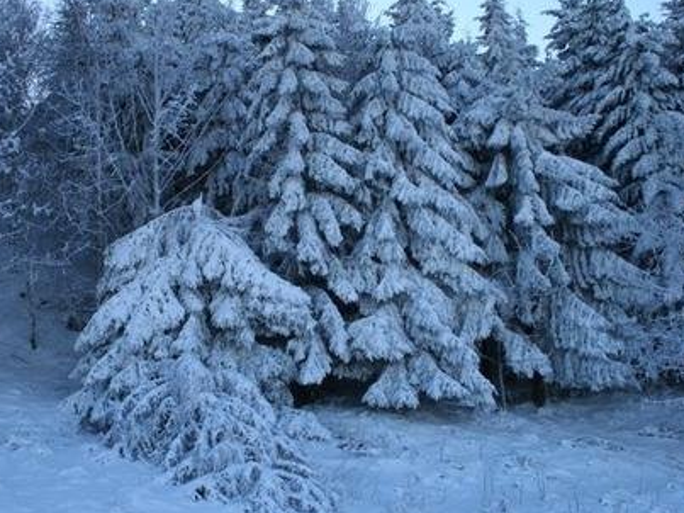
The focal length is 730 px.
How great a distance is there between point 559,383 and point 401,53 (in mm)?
10024

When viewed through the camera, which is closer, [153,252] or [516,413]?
[153,252]

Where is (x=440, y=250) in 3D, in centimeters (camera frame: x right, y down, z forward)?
(250, -15, 1858)

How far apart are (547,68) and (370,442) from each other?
13.1 m

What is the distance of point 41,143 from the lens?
2945 centimetres

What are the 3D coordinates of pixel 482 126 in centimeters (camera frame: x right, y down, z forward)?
(403, -372, 2104)

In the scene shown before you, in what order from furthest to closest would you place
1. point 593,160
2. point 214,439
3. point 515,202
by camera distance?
point 593,160 → point 515,202 → point 214,439

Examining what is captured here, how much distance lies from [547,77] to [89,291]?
58.6ft

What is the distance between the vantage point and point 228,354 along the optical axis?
50.5 feet

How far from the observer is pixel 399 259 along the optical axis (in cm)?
1807

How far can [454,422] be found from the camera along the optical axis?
1878cm

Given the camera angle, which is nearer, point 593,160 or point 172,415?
point 172,415

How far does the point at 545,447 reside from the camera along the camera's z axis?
16.1 meters

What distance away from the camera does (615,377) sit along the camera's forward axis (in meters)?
19.7

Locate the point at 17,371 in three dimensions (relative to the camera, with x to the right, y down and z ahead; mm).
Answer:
(-9661, 3414, 21241)

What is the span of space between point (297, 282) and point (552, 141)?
844 cm

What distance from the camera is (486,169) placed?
70.2 ft

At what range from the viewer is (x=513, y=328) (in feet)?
67.6

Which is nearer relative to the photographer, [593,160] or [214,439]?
[214,439]

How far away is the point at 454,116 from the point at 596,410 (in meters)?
9.75

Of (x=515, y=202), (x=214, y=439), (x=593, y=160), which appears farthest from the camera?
(x=593, y=160)

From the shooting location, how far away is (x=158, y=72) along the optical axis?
835 inches

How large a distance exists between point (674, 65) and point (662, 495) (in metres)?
16.4
